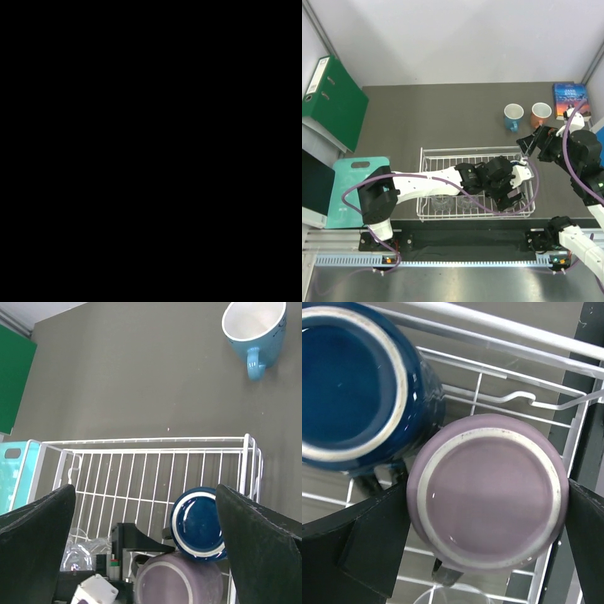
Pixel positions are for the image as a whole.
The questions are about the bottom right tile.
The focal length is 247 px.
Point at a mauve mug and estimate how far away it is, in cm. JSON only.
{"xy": [488, 490], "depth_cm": 12.0}
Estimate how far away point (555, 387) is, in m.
0.24
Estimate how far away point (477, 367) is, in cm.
24.0
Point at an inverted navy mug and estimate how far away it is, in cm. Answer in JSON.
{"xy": [340, 380], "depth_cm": 11.3}
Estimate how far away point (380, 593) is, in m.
0.10
